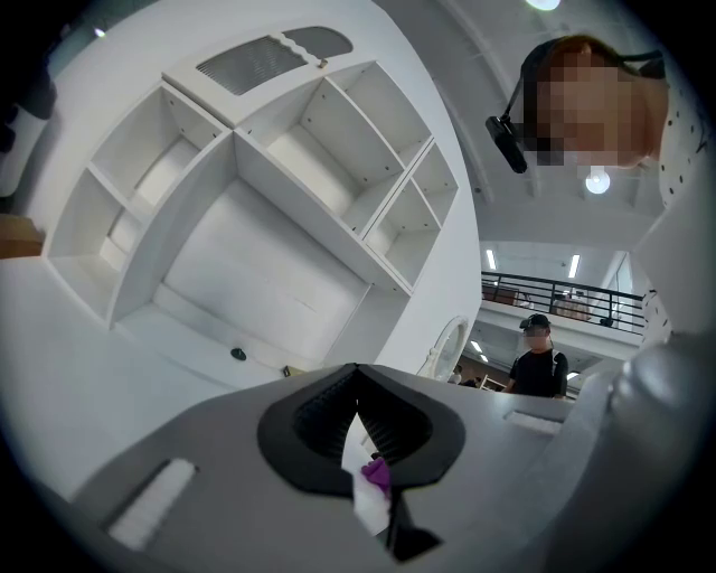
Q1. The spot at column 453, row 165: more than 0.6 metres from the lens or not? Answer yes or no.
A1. yes

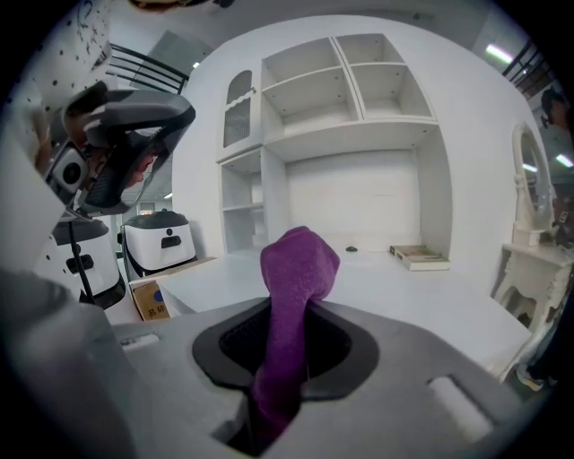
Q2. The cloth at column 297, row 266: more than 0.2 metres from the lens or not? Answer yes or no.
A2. no

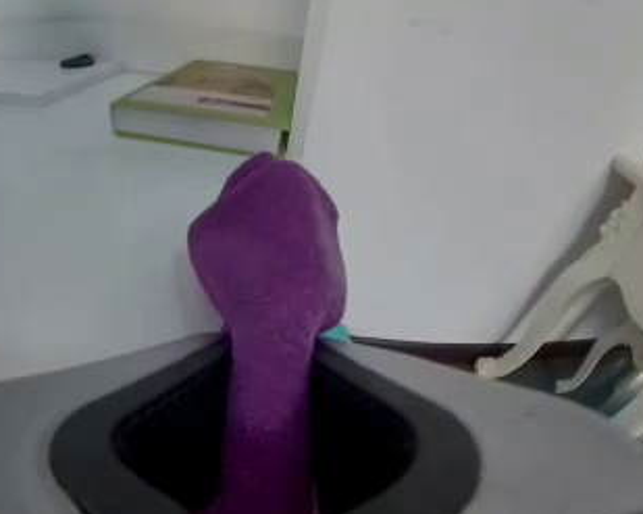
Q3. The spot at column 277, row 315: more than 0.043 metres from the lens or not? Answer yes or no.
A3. yes

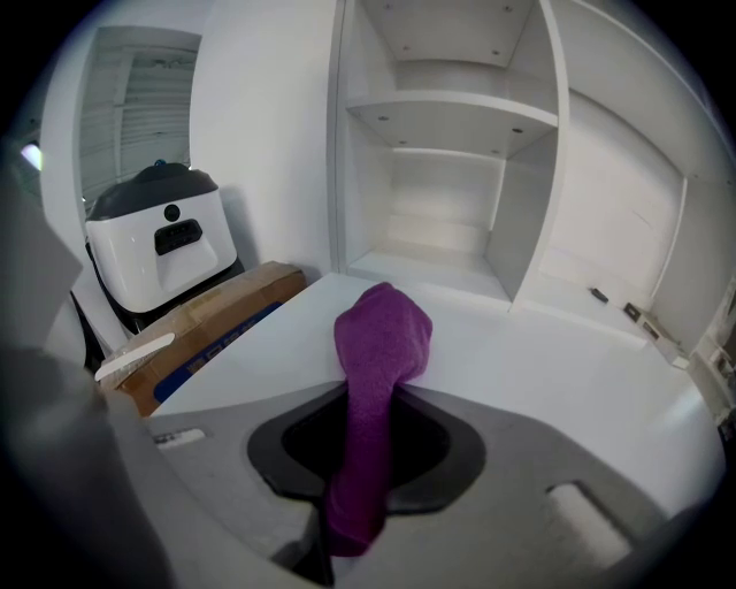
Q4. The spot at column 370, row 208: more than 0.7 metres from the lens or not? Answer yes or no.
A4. no

